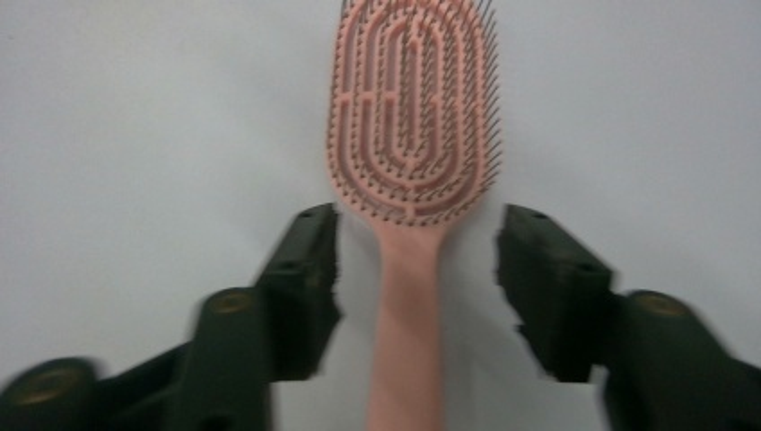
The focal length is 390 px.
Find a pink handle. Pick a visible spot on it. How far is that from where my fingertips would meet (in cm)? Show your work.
Where the fingertips would meet: pixel (410, 245), depth ≈ 11.2 cm
Pink handle: pixel (408, 388), depth ≈ 13.5 cm
Ahead = object depth - fingertip depth = 13.5 - 11.2 = 2.3 cm
Right of the fingertips ≈ 0.1 cm
Down from the fingertips ≈ 5.2 cm
Distance = √(ahead² + right² + down²) = √(2.3² + 0.1² + 5.2²) = 5.7 cm
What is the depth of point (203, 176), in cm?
16.8
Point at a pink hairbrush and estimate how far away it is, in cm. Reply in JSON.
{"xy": [413, 130], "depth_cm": 16.4}
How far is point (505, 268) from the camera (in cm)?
9.9
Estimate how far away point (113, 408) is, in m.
0.058
